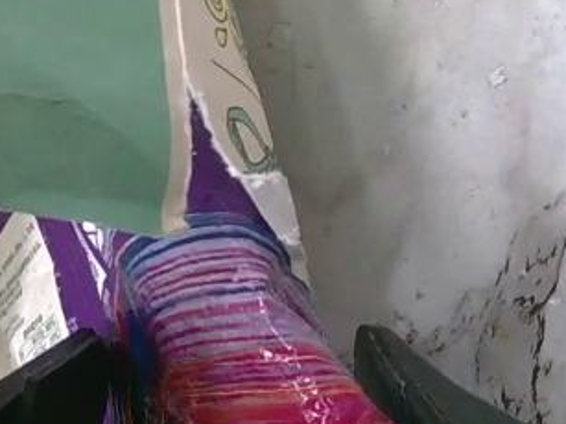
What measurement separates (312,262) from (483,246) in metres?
0.04

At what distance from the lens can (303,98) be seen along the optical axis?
0.18m

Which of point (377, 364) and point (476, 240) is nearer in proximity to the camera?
point (377, 364)

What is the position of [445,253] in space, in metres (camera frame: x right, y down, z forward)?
(0.035, 0.009, 0.155)

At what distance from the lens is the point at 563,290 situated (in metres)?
0.14

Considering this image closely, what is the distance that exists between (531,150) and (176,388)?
8.4 cm

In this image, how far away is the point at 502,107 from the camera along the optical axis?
148 millimetres

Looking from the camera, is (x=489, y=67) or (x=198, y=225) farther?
(x=489, y=67)

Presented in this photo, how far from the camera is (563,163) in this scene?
0.14 m

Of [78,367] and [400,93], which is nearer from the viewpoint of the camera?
[78,367]

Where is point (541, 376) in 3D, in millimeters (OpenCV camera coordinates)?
(51, 33, 142)

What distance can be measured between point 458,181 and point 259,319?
0.06m

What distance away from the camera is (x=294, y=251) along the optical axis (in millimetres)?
128

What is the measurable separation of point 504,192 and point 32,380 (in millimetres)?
96

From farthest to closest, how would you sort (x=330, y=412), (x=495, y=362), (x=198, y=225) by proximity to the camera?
(x=495, y=362), (x=198, y=225), (x=330, y=412)

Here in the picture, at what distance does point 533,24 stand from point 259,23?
0.233 feet

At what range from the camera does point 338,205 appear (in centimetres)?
17.2

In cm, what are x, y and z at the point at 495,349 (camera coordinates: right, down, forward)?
(4.4, 2.8, 14.8)

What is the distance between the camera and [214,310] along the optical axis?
0.12 m

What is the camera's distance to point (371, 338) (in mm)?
133

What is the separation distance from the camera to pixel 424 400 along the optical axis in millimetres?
99

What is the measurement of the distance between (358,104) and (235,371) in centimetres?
8.3

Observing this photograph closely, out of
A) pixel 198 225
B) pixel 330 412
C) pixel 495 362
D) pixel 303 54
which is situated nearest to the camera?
pixel 330 412
